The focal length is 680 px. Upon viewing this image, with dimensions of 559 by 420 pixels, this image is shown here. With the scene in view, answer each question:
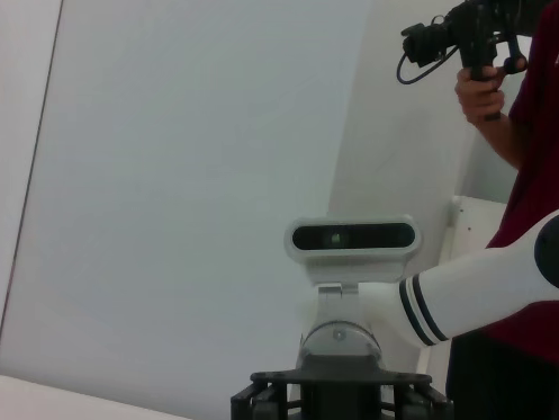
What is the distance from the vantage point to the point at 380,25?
1.698 metres

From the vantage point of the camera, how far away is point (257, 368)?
0.893m

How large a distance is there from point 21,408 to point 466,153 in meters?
1.340

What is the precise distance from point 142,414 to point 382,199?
1023 mm

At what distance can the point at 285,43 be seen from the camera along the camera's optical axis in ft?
2.810

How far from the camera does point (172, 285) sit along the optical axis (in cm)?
88.5

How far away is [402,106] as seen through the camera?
1.732 metres

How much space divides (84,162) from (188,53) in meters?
0.192

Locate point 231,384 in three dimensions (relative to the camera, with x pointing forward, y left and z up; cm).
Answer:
(89.6, 6.3, -22.7)

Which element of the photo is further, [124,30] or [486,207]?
[486,207]

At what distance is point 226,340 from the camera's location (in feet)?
2.928

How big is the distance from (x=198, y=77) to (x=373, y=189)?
952mm

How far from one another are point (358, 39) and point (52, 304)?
0.520 metres

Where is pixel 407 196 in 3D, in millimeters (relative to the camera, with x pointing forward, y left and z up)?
(1750, -323, 34)

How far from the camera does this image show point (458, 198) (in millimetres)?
1839

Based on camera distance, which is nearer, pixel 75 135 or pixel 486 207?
pixel 75 135

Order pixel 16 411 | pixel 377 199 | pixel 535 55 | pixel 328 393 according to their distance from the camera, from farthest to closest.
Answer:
pixel 377 199 → pixel 535 55 → pixel 16 411 → pixel 328 393

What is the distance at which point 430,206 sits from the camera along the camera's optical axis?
1763 mm

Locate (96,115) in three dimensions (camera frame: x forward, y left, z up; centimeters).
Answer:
(86.1, 23.3, 12.0)

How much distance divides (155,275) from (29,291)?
0.545 ft

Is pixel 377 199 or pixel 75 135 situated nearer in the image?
pixel 75 135

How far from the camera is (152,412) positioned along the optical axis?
87.8 cm

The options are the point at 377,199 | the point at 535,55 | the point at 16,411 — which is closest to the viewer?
the point at 16,411
